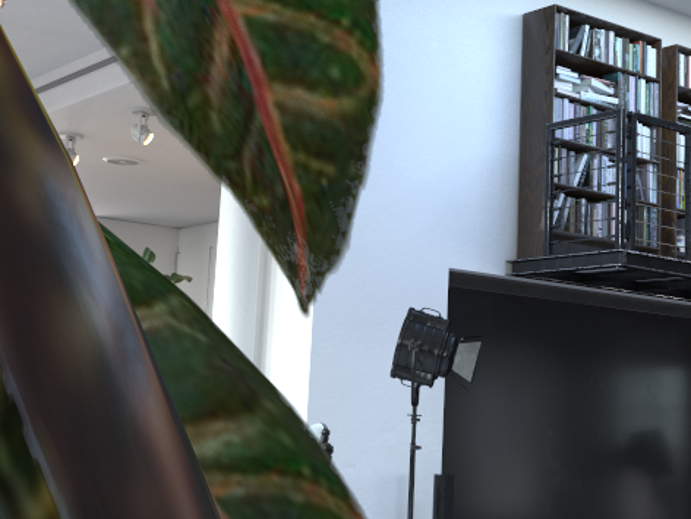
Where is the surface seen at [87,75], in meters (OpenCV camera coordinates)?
(-1.72, -1.23, 8.69)

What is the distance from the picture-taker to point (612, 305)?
8.80 meters

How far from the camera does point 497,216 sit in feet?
26.5

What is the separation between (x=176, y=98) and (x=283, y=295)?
6.51 metres

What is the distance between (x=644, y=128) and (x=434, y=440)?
259 cm

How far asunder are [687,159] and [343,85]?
726cm

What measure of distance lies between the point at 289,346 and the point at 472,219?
1.45 m

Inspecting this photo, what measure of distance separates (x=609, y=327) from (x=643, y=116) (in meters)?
1.78

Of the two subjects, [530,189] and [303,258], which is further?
[530,189]

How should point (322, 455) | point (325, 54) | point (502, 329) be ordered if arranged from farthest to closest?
point (502, 329), point (325, 54), point (322, 455)

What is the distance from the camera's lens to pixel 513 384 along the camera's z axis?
8.21m

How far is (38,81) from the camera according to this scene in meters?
9.36

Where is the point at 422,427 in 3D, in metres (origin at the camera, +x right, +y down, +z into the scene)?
(0.45, 0.97, 7.59)

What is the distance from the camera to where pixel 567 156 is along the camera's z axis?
814 cm

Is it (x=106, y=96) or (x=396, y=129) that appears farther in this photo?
(x=106, y=96)

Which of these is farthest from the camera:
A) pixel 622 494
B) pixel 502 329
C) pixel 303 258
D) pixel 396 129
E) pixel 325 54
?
pixel 622 494

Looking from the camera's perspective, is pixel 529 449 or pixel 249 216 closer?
pixel 249 216

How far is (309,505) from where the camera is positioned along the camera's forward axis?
0.57m

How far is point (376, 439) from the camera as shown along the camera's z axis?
24.2 ft

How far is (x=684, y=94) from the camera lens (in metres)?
8.98

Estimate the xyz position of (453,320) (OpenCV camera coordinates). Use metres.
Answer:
(0.66, 0.37, 7.94)

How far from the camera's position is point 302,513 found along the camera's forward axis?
57 centimetres

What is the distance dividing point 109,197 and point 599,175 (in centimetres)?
585
